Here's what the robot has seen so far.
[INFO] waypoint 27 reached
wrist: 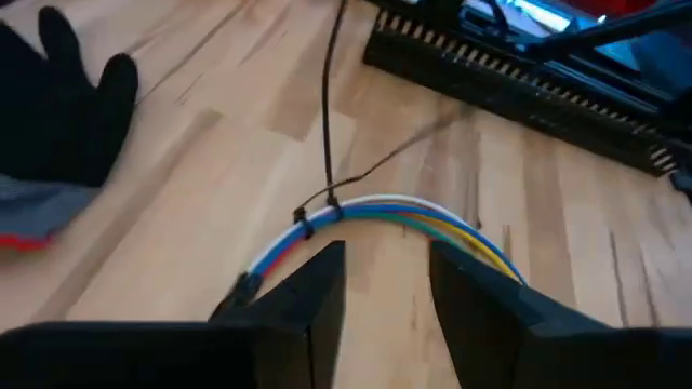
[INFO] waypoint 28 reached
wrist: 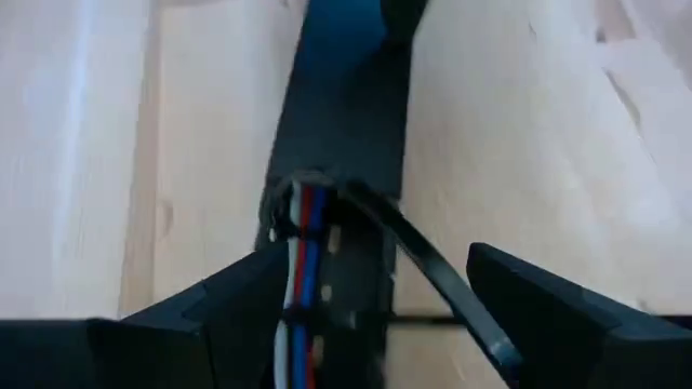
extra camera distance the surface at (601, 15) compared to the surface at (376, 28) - 84 millimetres
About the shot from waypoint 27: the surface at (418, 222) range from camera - 286 millimetres
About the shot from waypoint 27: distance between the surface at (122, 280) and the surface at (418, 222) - 209 millimetres
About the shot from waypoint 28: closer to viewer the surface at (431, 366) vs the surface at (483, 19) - The surface at (431, 366)
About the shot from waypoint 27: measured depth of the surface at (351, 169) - 304 millimetres
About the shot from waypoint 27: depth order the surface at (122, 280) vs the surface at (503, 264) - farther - The surface at (503, 264)
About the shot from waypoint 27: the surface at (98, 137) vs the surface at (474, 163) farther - The surface at (474, 163)
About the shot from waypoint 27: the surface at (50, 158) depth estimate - 206 millimetres
